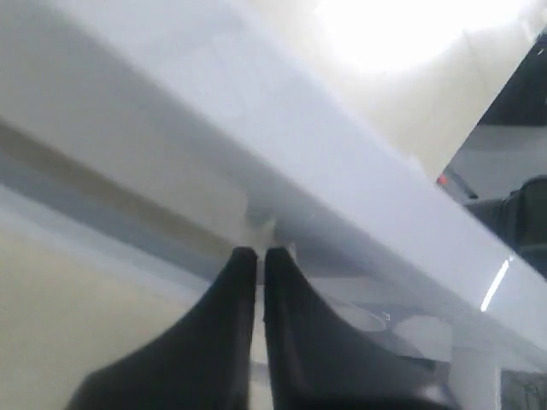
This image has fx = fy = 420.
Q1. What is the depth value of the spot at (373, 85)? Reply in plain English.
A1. Maybe 0.548 m.

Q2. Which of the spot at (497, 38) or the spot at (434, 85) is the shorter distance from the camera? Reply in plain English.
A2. That would be the spot at (434, 85).

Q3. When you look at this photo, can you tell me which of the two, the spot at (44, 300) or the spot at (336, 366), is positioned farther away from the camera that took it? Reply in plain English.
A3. The spot at (44, 300) is deeper.

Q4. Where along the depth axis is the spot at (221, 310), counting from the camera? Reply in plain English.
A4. Roughly 0.084 m.

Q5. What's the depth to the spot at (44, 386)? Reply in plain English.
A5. Roughly 0.280 m from the viewpoint.

